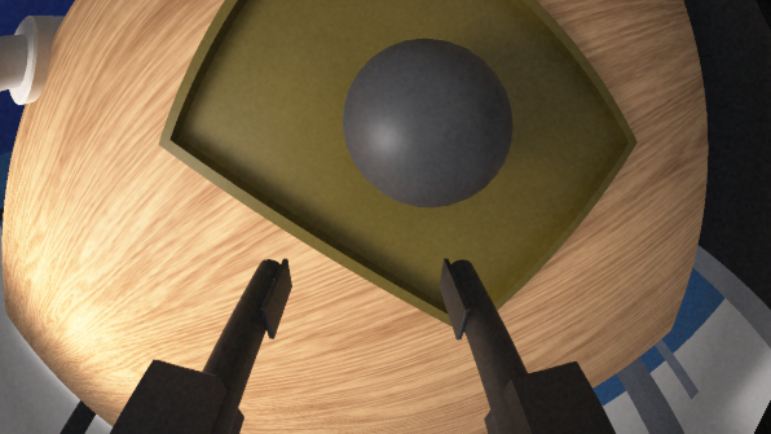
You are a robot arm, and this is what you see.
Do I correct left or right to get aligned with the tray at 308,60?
Left.
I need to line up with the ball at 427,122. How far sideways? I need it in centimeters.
Right by 1.7 centimeters.
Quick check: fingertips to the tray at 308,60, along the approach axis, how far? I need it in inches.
About 2.0 inches.
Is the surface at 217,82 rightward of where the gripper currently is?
No.
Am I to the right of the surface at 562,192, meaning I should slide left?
No.
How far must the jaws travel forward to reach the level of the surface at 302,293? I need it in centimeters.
About 5.7 centimeters.
